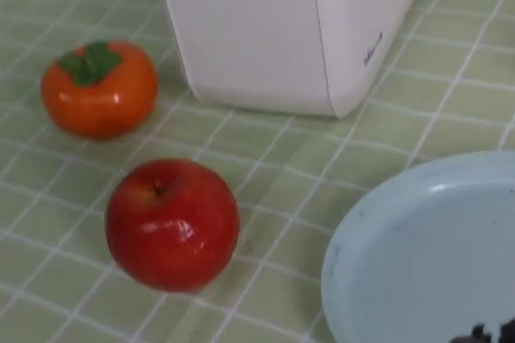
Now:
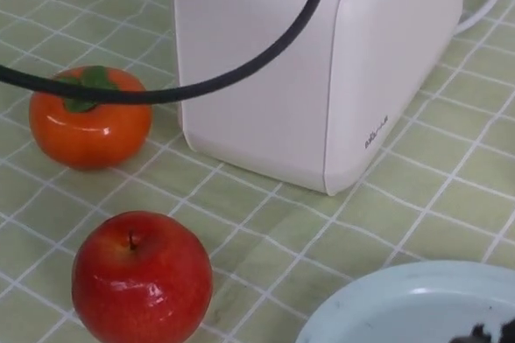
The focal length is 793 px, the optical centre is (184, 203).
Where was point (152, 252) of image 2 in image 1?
[176, 191]
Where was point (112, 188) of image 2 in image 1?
[132, 150]
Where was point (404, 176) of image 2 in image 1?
[409, 88]
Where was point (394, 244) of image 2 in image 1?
[409, 151]
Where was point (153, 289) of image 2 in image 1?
[182, 224]
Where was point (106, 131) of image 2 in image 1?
[116, 97]
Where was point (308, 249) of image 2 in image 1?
[327, 171]
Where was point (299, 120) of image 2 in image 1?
[297, 46]
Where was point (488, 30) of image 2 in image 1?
out of view
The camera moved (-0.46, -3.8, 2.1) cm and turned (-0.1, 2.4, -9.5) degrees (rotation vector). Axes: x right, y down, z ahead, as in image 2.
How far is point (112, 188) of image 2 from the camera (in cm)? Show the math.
In image 1: (132, 150)
Lens distortion: small
Without the rotation = (132, 150) rotated by (0.1, -2.4, 9.5) degrees = (108, 138)
Shift in y = 138 - 188 = -50 px
Pixels from centre = 138 - 203 = -65 px
Depth = (focal length * move down - pixels from centre * move ahead) / shift = (793 * (-3.8) - (-65) * 2.1) / (-50) = (-3013.4 - (-136.5)) / (-50) = -2876.9 / (-50) = 57.5 cm
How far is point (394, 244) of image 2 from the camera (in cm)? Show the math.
In image 1: (409, 151)
Lens distortion: small
Without the rotation = (409, 151) rotated by (0.1, -2.4, 9.5) degrees = (379, 185)
Shift in y = 185 - 244 = -59 px
Pixels from centre = 185 - 203 = -18 px
Depth = (focal length * move down - pixels from centre * move ahead) / shift = (793 * (-3.8) - (-18) * 2.1) / (-59) = (-3013.4 - (-37.8)) / (-59) = -2975.6 / (-59) = 50.4 cm
